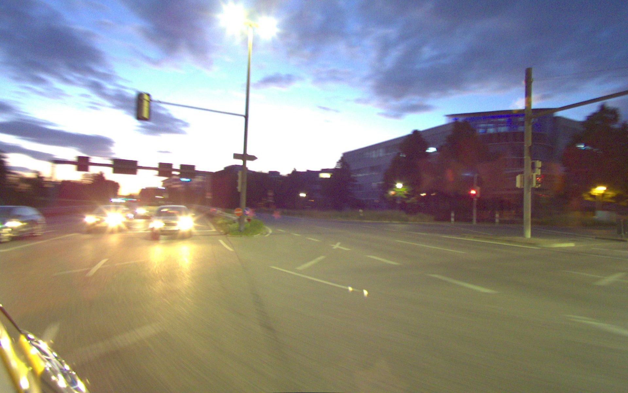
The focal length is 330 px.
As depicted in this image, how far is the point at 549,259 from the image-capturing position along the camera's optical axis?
999 centimetres

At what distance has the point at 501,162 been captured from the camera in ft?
122

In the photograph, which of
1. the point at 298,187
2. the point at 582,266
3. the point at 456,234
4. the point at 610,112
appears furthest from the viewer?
the point at 298,187

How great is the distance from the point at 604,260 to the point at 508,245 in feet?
13.1

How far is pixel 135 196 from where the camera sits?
33.8m

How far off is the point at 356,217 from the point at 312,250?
22.1m

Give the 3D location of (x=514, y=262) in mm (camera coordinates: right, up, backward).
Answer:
(5875, -1853, -9354)

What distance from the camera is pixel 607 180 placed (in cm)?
3541

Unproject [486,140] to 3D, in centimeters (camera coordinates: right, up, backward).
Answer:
(2650, 805, -4881)

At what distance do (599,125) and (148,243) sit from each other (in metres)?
45.4

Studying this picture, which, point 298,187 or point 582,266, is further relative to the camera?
point 298,187

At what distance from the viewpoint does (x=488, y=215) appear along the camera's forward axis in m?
42.1

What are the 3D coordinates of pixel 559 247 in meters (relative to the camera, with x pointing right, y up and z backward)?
(9.81, -1.99, -12.78)

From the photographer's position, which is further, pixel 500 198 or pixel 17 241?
pixel 500 198

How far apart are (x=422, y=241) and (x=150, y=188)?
34.9 m

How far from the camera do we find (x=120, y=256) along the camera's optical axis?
31.9 ft

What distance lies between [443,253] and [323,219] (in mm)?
25544

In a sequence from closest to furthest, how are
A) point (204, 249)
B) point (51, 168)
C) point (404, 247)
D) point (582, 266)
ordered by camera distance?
point (582, 266) < point (204, 249) < point (404, 247) < point (51, 168)

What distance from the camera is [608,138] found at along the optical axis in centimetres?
3328

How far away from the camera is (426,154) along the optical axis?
137 ft

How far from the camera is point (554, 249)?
12095 millimetres

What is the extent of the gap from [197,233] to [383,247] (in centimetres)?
1092

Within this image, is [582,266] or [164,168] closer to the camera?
[582,266]
